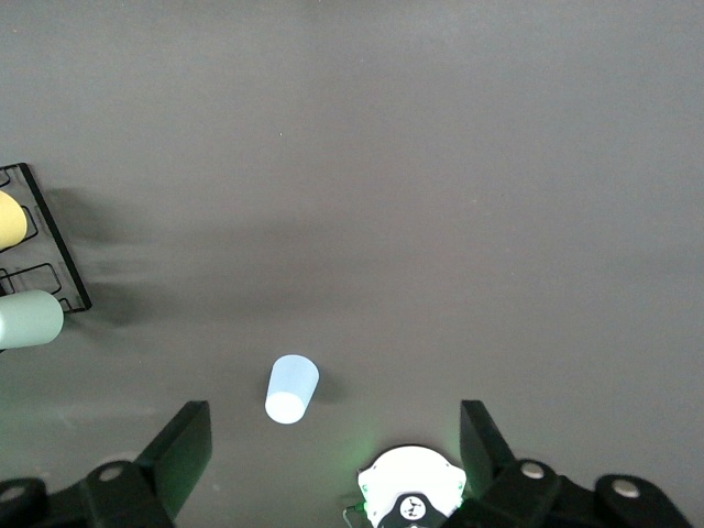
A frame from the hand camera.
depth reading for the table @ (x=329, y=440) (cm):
74.1
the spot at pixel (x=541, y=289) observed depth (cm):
61.0
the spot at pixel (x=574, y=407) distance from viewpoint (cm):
68.8
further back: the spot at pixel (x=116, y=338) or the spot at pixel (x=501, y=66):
spot at pixel (x=116, y=338)
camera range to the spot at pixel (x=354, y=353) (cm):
66.8
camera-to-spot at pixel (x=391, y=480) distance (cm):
69.2
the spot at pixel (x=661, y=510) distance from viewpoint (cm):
8.9
